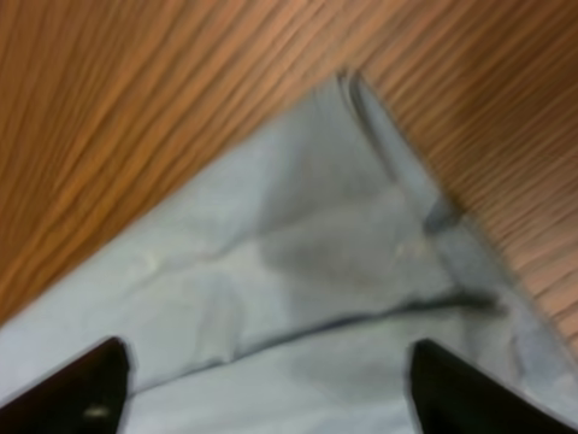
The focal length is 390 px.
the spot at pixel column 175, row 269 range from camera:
7.6 inches
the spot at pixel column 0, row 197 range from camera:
8.1 inches
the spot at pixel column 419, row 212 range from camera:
6.0 inches
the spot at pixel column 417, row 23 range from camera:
5.1 inches
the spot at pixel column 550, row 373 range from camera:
6.4 inches
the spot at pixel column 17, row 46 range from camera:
6.7 inches
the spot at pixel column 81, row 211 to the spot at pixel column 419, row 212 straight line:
6.4 inches
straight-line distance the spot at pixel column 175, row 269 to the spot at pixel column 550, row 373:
6.7 inches
